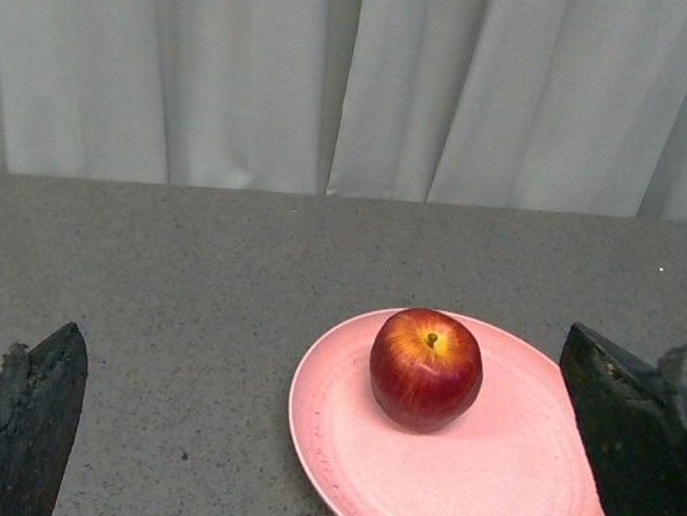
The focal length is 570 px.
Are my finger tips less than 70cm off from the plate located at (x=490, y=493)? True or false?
True
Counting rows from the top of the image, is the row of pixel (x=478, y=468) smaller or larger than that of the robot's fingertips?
Larger
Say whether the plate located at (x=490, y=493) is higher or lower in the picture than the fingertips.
Lower
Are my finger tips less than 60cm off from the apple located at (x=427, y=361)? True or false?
True
